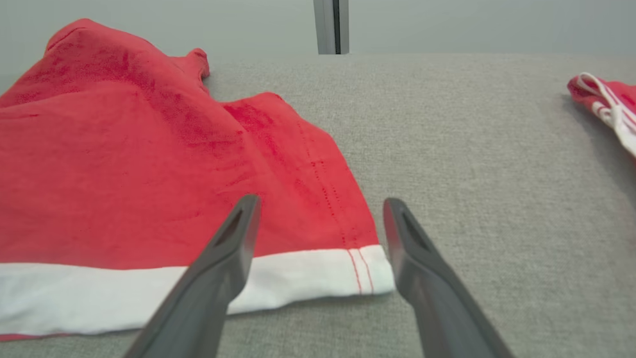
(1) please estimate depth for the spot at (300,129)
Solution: About 18.7 centimeters from the camera.
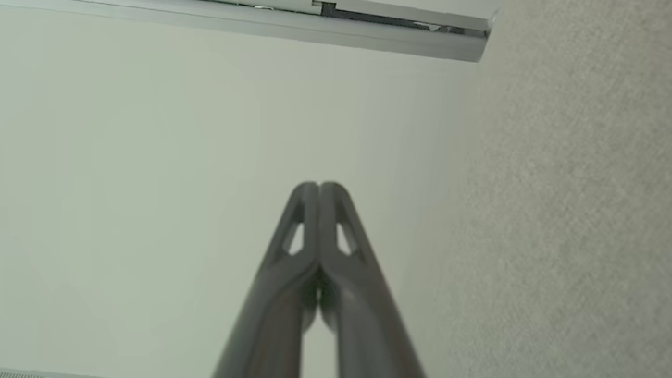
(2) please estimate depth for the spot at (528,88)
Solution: About 28.0 centimeters from the camera.
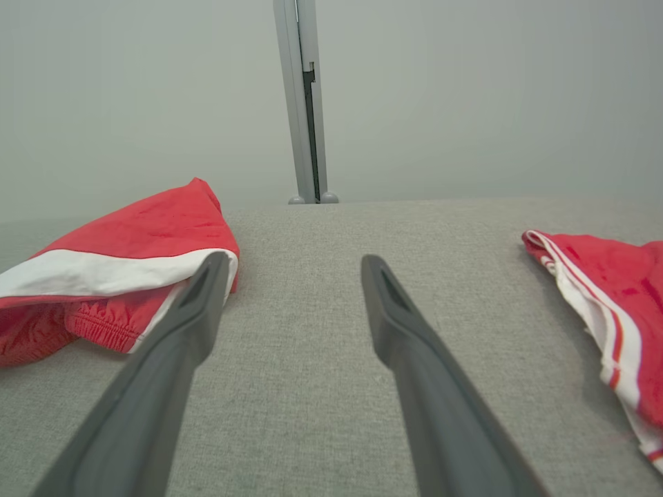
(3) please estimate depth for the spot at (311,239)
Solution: About 34.2 centimeters from the camera.
